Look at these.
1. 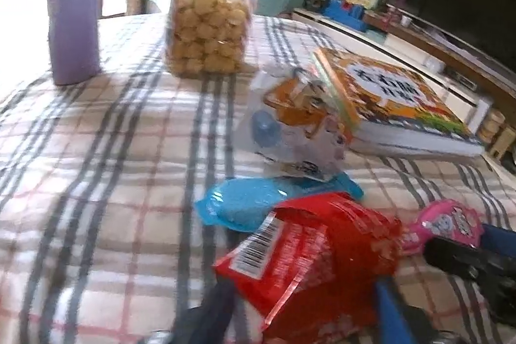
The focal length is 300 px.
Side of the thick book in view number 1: right.
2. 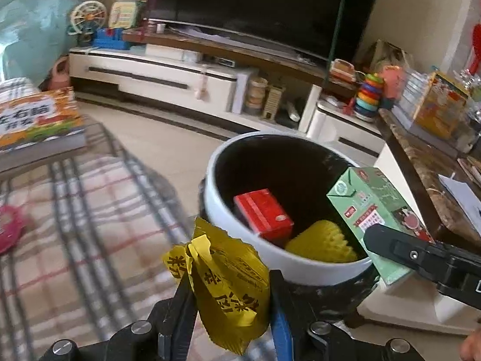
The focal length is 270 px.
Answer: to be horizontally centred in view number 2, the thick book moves right.
